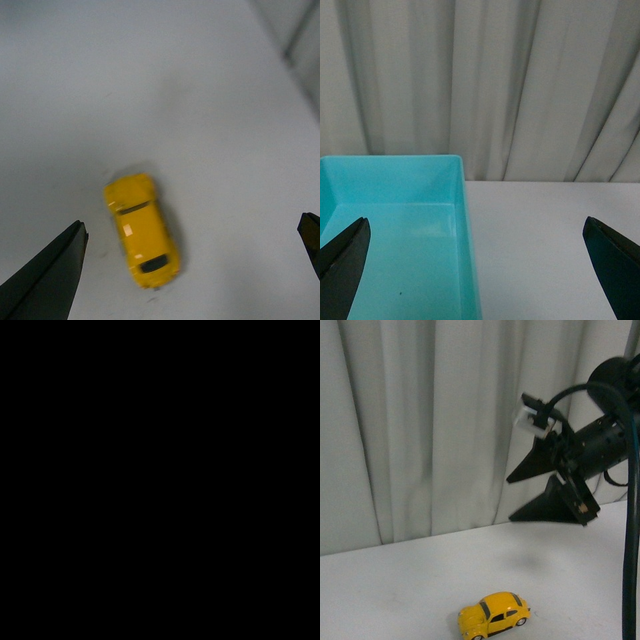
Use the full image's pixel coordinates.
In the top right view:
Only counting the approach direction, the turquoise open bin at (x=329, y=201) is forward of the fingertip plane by 29 cm.
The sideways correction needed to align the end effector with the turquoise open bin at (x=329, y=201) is 22 cm left.
